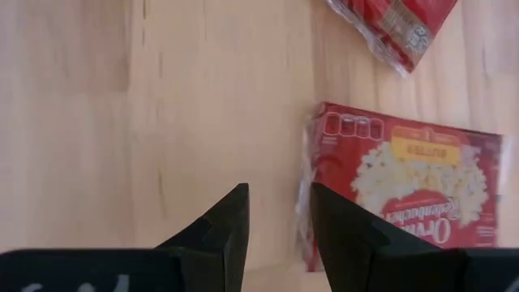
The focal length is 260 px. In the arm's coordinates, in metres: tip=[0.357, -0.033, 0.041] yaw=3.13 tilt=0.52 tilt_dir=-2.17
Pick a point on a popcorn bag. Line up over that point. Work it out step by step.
Popcorn bag: pixel (413, 169)
Going straight down, the gripper lands at: (249, 185)
Offset right in the image: about 0.113 m
Offset up in the image: about 0.010 m
Image right, in the arm's axes = (cos(yaw), sin(yaw)) = (cos(3.13), sin(3.13)) = (-1.000, 0.012)
Image up, in the arm's axes = (-sin(yaw), cos(yaw)) = (-0.012, -1.000)
Move = offset right * image right + offset up * image up = 0.113 * (-1.000, 0.012) + 0.010 * (-0.012, -1.000) = (-0.113, -0.009) m
Goal = tip + move = (0.357, -0.033) + (-0.113, -0.009) = (0.244, -0.042) m
Length of the move = sqrt((-0.113)^2 + (-0.009)^2) = 0.113 m
Lined up already (within 0.02 m)? 0.113 >= 0.02, so no
